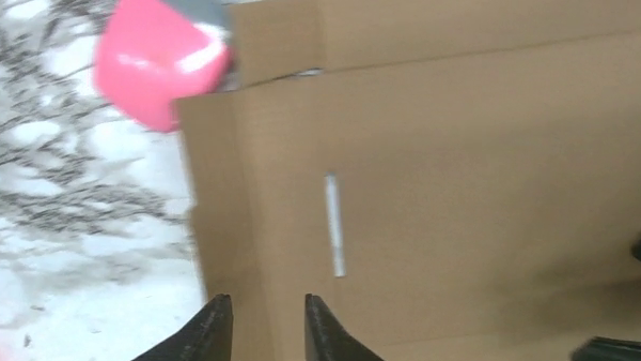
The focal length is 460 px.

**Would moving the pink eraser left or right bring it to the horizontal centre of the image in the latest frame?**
right

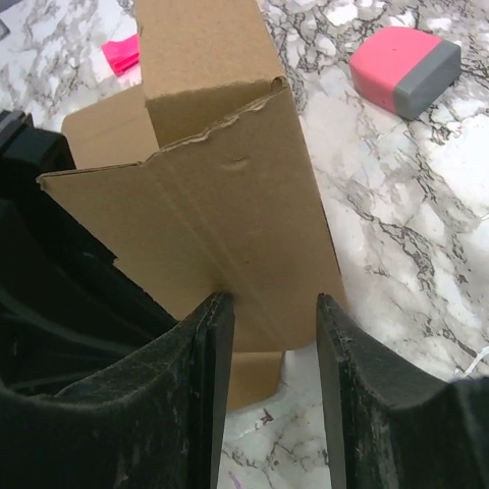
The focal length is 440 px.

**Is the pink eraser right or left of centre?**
right

